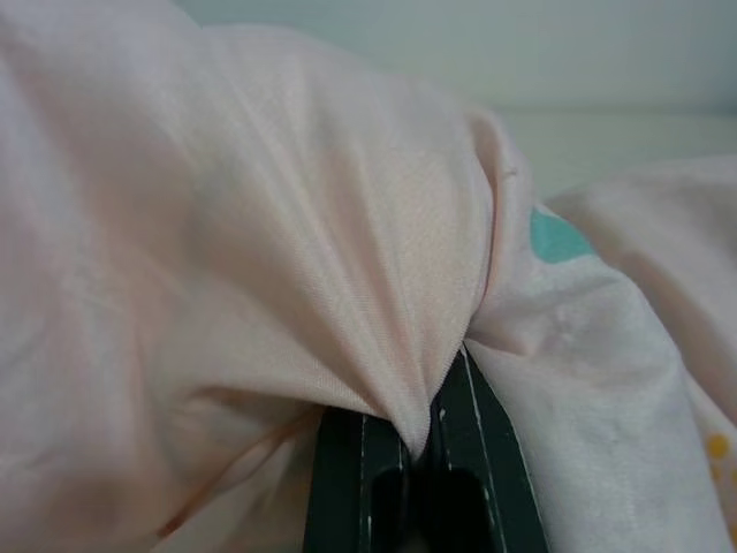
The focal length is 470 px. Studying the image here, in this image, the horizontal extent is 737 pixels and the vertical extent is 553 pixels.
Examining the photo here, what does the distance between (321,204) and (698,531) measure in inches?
3.32

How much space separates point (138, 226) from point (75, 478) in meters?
0.050

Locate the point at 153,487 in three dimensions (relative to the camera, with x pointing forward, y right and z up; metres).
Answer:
(0.088, -0.041, -0.040)

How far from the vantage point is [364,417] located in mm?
73

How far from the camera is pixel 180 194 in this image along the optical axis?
0.083 meters

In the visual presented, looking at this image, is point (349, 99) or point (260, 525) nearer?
point (260, 525)

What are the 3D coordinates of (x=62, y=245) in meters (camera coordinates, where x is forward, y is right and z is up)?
(0.091, -0.060, 0.006)

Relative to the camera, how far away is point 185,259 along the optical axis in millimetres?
86

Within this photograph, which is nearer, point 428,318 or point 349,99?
point 428,318

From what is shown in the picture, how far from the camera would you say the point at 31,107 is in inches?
3.42

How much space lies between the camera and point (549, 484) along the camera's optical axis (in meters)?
0.075

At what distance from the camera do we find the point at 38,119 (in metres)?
0.087

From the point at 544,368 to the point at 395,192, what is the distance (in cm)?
4.4

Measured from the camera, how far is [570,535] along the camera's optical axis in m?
0.070

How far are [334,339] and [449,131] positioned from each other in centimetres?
5.5

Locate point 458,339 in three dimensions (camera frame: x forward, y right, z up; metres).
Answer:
(0.078, 0.014, -0.011)

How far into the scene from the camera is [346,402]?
7.3 cm

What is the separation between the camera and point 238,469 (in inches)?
3.31

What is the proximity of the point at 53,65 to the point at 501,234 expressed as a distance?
0.292 ft
